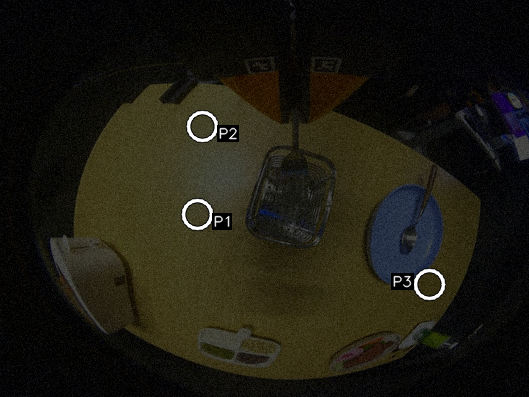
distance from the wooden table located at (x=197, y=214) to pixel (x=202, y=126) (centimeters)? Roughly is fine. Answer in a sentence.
The distance from the wooden table located at (x=197, y=214) to pixel (x=202, y=126) is 16 centimeters.
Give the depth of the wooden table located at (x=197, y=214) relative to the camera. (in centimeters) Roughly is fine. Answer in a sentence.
As far as I can tell, the wooden table located at (x=197, y=214) is 26 centimeters from the camera.
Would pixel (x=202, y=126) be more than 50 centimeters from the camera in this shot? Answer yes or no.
No.
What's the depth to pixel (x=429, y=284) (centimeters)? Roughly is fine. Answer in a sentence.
Pixel (x=429, y=284) sits 26 centimeters from the camera.
